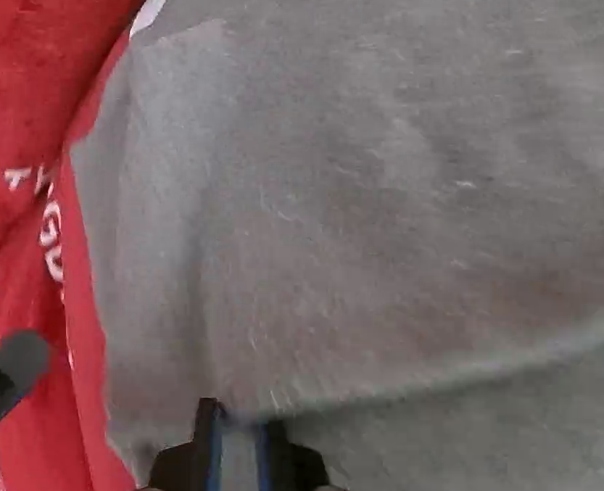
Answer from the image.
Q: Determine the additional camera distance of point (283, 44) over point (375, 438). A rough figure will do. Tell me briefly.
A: Roughly 3 cm.
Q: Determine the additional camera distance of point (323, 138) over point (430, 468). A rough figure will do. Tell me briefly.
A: Roughly 3 cm.
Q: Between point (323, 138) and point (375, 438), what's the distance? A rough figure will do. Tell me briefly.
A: approx 9 cm
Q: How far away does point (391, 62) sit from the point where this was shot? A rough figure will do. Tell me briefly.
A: Roughly 12 cm.
